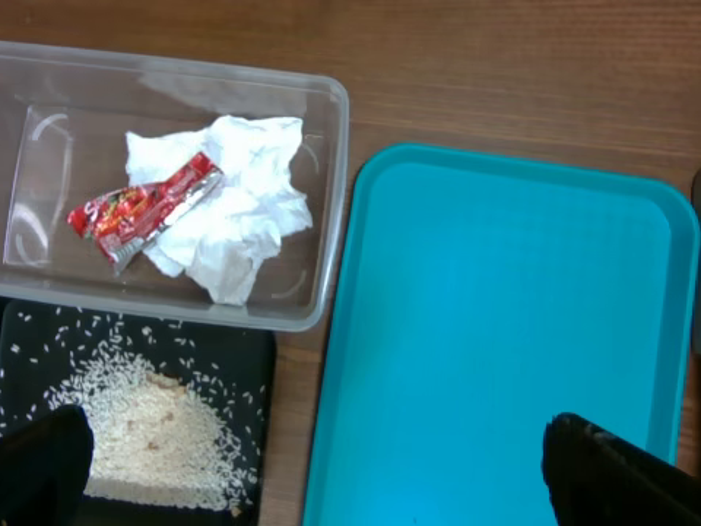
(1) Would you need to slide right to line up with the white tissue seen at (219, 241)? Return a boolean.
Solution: False
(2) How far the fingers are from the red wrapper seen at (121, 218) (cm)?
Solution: Looks like 36.4 cm.
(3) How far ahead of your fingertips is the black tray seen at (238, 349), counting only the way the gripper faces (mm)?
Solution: 278 mm or so.
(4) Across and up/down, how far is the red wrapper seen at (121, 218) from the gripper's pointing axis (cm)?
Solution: The alignment correction needed for the red wrapper seen at (121, 218) in gripper coordinates is 17.1 cm to the left and 7.2 cm down.
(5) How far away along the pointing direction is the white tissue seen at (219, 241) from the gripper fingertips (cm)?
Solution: Close to 30.8 cm.
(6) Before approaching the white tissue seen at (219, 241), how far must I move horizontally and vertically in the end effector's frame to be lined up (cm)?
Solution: It's 8.7 cm to the left and 9.1 cm down in the gripper's frame.
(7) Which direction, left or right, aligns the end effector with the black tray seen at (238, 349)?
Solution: I'd say left.
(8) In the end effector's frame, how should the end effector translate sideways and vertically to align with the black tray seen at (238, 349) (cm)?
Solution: To line the gripper up with the black tray seen at (238, 349) in its own frame, it should move 7.3 cm to the left and 18.4 cm down.
